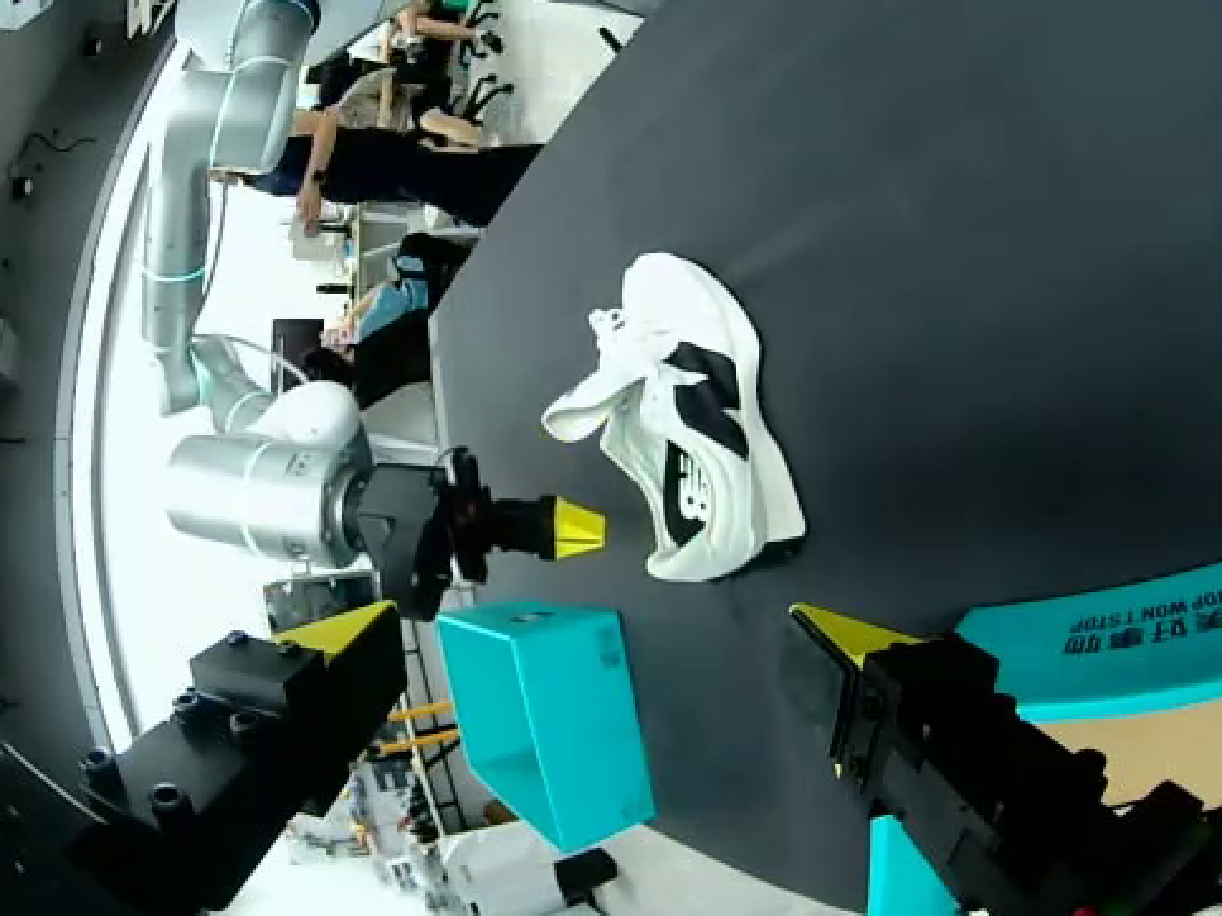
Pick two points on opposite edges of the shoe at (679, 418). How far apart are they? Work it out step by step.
True span ≈ 23.8 cm
Edges: (603, 312), (770, 544)
Apparent span = sqrt((770 - 603)^2 + (544 - 312)^2) = 286 px
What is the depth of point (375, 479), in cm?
36.9
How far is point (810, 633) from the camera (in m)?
0.085
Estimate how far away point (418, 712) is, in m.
2.190
